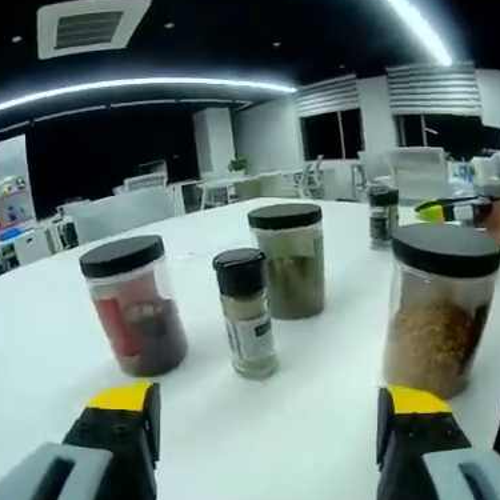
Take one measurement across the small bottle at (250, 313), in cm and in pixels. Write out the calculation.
True span ≈ 3.4 cm
Edge pixels: (225, 316), (268, 311)
Apparent span = √((268 - 225)² + (316 - 311)²) = 43 px
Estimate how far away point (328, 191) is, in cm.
472.7
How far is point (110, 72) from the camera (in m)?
2.576
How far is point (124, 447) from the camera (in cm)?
6.4
